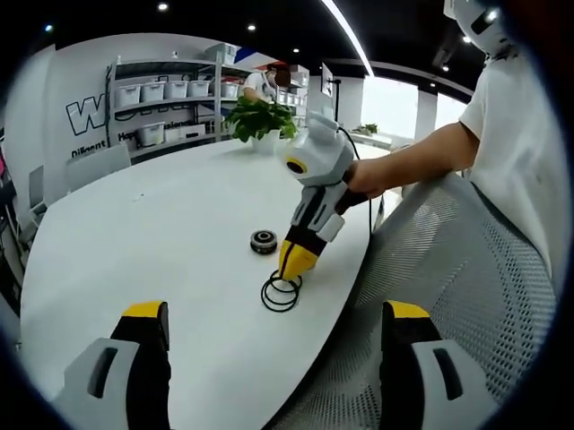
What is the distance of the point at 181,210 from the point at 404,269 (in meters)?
0.45

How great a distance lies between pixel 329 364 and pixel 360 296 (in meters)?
0.11

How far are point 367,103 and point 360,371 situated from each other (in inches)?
242.42

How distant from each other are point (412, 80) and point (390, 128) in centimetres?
180.7

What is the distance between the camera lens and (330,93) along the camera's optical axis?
1.92 metres

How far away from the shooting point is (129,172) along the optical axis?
2.288 feet

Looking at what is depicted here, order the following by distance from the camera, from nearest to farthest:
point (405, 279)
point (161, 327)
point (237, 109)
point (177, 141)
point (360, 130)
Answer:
point (161, 327)
point (405, 279)
point (237, 109)
point (177, 141)
point (360, 130)

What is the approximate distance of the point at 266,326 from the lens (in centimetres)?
18.6

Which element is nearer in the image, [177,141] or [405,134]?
[177,141]

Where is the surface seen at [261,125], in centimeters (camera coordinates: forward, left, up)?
(83.7, 10.4, 44.8)

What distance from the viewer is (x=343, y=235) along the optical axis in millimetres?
346

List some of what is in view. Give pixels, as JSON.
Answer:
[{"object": "mesh chair", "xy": [439, 259]}]

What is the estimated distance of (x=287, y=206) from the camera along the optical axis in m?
0.44

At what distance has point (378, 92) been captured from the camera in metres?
4.19

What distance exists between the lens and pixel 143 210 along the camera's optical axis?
39.0cm

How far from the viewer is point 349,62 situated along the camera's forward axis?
11.892 ft

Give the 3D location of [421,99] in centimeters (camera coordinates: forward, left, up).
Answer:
(357.0, -402.8, 344.8)

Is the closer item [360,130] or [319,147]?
[319,147]
